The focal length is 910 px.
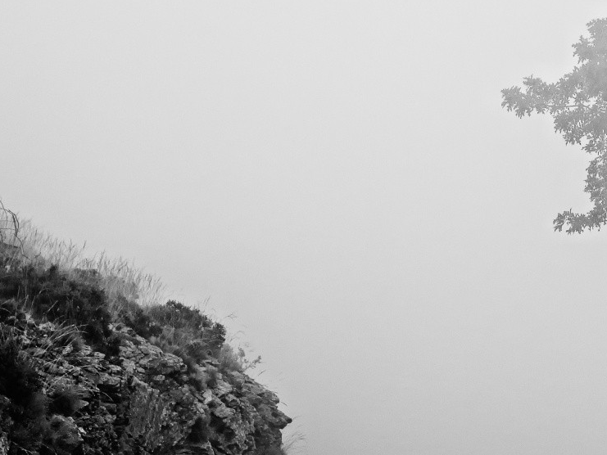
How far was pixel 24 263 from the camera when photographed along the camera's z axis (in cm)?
1165

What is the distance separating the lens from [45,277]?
1151 cm

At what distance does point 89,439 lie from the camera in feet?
32.1

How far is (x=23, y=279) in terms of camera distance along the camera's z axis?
11.1 m

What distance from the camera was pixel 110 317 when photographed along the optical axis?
12.2m

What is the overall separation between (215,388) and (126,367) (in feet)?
10.6

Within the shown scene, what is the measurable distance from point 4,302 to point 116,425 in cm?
175

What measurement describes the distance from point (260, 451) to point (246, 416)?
899 millimetres

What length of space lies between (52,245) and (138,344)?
3.46 metres

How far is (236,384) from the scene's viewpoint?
619 inches

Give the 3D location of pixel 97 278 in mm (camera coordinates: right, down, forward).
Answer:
(-2868, 750, 13758)

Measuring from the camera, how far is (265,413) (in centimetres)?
1641

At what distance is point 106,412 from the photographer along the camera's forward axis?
1028cm

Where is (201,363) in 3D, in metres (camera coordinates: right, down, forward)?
(-1.55, 2.17, 14.87)

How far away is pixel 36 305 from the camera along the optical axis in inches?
438

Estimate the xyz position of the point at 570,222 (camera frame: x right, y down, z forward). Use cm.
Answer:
(628, -12, 2090)

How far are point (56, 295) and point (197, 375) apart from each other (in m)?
3.07
